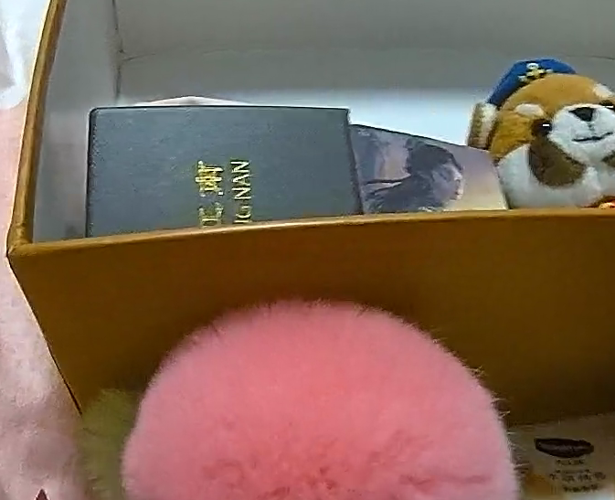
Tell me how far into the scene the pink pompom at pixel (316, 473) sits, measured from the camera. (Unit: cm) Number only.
9.8
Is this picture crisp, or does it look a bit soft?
A bit soft and grainy
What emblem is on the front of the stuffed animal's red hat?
The hat is blue, not red, and it has a yellow emblem that looks like an anchor.
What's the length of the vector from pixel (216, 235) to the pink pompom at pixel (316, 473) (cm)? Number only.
4.7
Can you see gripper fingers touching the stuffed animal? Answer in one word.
No
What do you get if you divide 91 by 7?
Dividing 91 by 7 gives 13.
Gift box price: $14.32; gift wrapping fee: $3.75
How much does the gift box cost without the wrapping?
$14.32
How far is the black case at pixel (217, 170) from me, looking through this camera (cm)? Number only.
18.4
